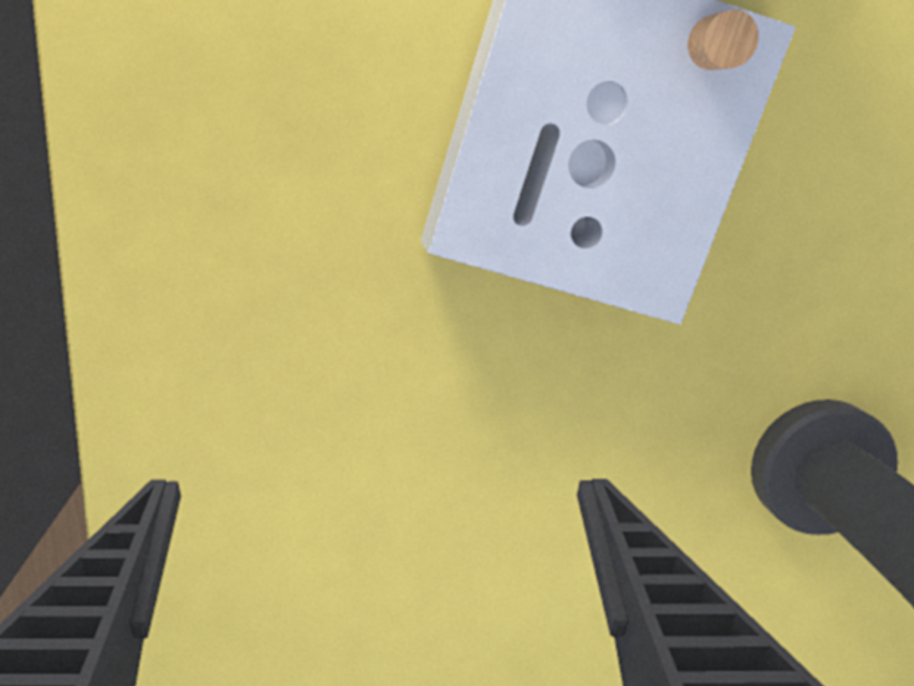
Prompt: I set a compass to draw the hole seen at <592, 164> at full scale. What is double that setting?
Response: 2.6 cm.

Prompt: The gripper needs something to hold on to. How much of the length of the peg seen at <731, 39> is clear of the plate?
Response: 2.2 cm.

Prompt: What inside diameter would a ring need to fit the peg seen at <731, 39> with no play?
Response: 2.8 cm.

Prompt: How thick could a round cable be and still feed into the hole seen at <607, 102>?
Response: 2.3 cm.

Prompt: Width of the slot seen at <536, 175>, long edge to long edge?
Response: 1.1 cm.

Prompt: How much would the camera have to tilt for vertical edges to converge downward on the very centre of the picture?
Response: 17 deg.

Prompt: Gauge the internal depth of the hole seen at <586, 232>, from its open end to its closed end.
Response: 3.5 cm.

